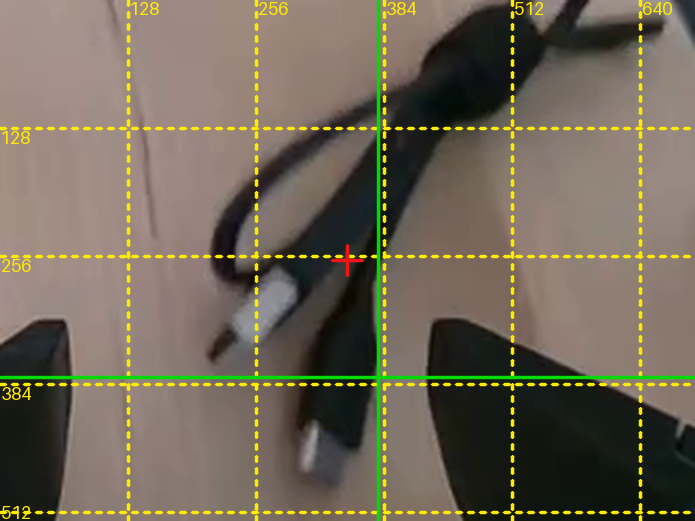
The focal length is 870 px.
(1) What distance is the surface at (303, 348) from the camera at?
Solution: 14.2 cm
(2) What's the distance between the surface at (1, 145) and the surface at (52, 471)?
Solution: 7.3 cm
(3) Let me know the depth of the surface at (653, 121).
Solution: 18.6 cm
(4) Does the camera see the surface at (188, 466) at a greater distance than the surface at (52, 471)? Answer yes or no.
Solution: Yes
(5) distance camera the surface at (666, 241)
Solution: 17.3 cm
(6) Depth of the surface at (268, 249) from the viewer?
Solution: 14.8 cm
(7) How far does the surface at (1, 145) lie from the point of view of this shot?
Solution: 14.3 cm
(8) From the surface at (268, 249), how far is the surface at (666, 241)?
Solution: 7.5 cm
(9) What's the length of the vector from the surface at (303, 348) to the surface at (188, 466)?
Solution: 2.7 cm
